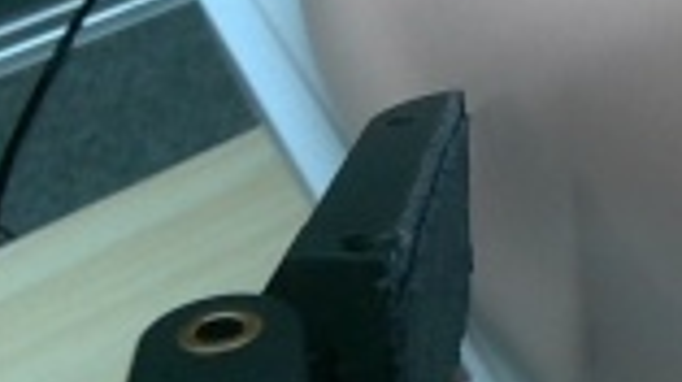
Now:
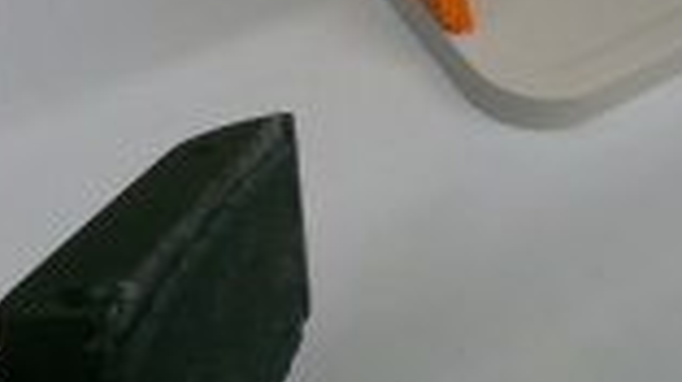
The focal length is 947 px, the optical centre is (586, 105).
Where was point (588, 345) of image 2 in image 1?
out of view
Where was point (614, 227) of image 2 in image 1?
out of view
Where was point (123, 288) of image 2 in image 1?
on the gripper
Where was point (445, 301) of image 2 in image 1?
out of view
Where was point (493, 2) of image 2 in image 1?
out of view
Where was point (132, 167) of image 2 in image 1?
out of view
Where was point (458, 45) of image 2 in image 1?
out of view
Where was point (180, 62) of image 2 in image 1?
out of view
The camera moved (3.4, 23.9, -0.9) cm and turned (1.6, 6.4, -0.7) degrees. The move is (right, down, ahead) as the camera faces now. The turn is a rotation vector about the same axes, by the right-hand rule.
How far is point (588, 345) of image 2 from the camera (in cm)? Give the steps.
In image 1: out of view, so can't triangulate
Depth by eye ~ 19.5 cm
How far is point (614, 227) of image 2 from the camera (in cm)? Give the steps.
In image 1: out of view, so can't triangulate
Depth by eye ~ 21.4 cm
